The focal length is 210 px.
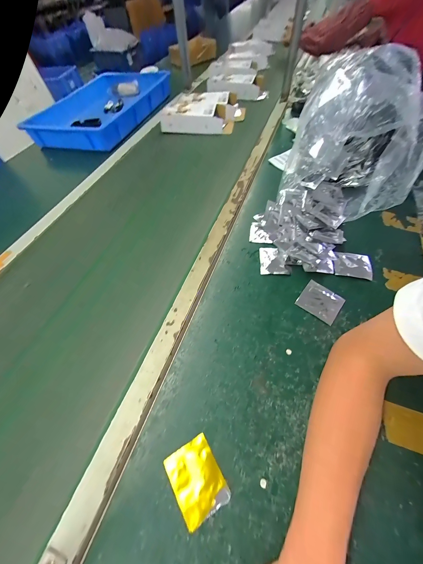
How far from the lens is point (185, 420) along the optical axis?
30.1cm

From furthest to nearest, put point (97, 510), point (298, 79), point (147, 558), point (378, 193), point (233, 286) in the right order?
point (298, 79), point (378, 193), point (233, 286), point (97, 510), point (147, 558)

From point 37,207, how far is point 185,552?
1.876 m

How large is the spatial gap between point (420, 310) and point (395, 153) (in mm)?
491

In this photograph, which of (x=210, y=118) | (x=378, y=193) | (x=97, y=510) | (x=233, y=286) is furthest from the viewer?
(x=210, y=118)

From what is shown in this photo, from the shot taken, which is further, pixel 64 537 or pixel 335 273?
pixel 335 273

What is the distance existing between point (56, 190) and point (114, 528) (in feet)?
5.861

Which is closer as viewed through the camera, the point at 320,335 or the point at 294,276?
the point at 320,335

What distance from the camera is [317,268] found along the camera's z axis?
410 millimetres

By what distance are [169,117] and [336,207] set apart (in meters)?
0.594

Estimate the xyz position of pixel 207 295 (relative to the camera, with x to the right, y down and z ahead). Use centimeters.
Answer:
(-0.7, 2.6, 40.9)

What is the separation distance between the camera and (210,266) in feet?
1.438

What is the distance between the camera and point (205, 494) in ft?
0.846

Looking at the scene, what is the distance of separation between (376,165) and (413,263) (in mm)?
275

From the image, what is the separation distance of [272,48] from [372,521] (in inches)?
64.21

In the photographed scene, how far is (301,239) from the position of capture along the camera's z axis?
440 mm

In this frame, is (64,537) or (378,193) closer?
(64,537)

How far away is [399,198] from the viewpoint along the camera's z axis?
1.432 ft

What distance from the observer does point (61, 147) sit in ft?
2.394

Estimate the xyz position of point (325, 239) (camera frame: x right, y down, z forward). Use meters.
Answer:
(0.242, -0.091, 0.443)

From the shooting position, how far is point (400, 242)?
449 millimetres

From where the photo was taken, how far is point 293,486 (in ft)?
0.860

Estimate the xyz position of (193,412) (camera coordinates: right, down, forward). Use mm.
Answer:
(-26, 190, 306)
